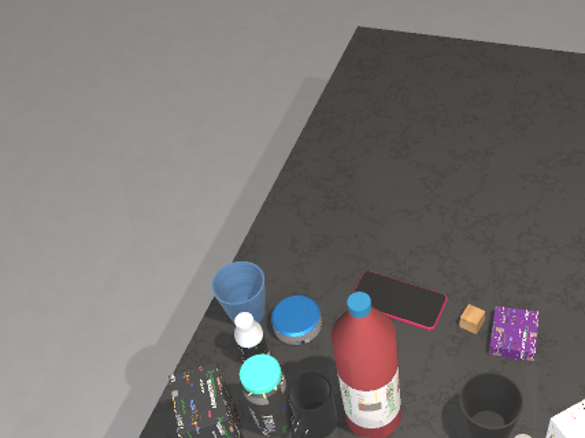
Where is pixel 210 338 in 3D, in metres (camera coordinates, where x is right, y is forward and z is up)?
(-0.143, 1.354, -0.209)

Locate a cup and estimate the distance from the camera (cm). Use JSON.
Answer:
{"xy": [240, 289], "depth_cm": 138.2}

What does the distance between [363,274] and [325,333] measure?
0.135 m

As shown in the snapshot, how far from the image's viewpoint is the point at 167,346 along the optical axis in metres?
2.187

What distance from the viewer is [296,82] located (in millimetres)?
2880

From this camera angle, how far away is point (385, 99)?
170.6 centimetres

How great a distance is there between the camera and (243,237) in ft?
7.929

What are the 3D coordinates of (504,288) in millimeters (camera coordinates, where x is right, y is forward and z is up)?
(371, 1336, -120)

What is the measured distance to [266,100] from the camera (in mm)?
2836

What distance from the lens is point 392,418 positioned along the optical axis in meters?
1.156

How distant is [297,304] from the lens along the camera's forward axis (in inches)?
52.46

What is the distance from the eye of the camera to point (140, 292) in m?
2.331
